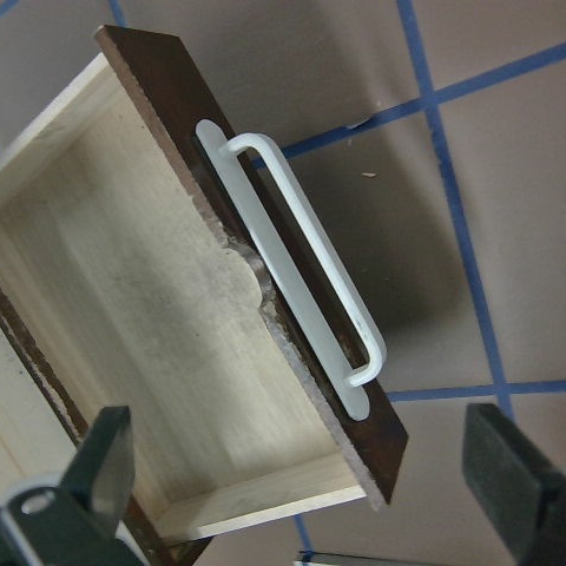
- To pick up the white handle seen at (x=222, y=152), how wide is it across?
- 3.8cm, roughly.
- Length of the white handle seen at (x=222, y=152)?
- I'd guess 16.3cm.
